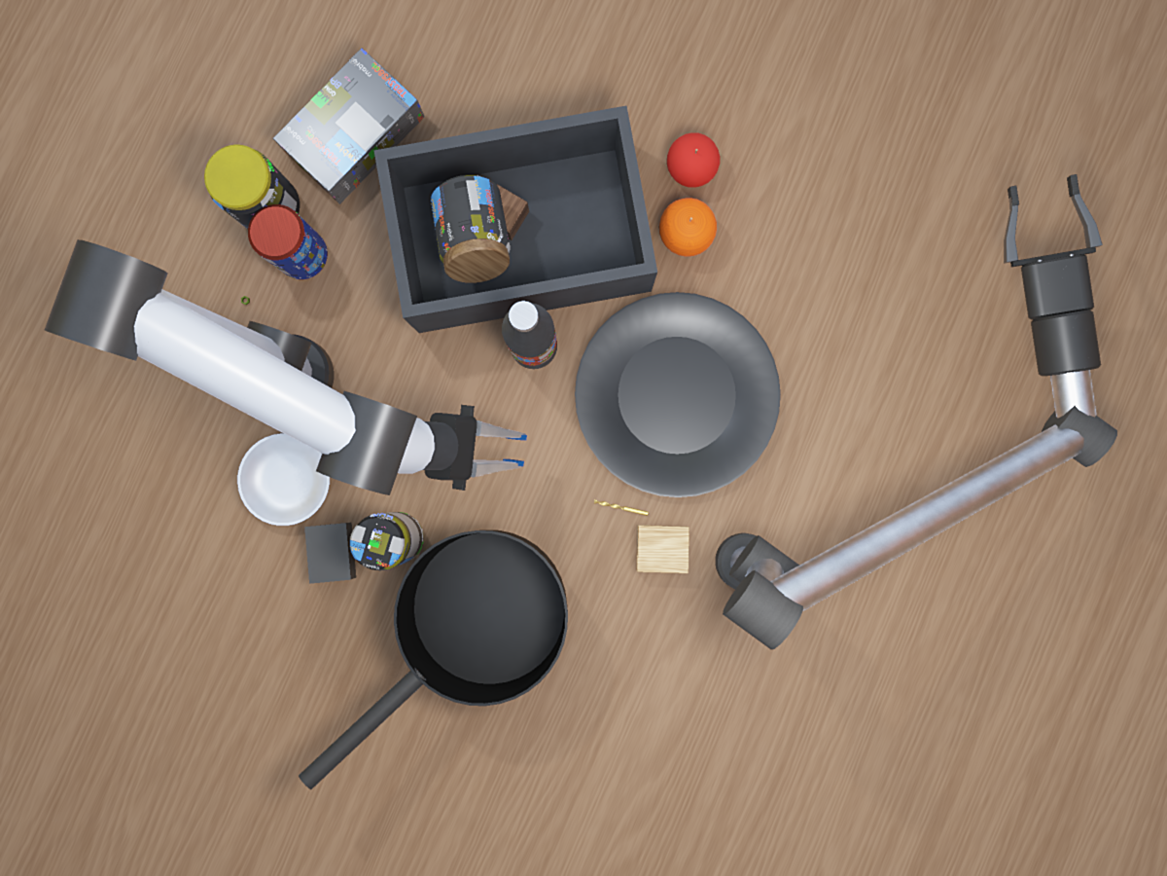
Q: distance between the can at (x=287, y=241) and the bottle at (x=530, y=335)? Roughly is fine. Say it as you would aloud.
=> Thirty-two centimetres.
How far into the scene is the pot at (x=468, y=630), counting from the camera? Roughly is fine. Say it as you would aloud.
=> One hundred thirty-five centimetres.
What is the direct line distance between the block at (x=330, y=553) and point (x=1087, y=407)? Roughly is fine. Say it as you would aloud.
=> Ninety centimetres.
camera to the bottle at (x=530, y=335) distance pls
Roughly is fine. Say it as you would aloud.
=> One hundred eighteen centimetres.
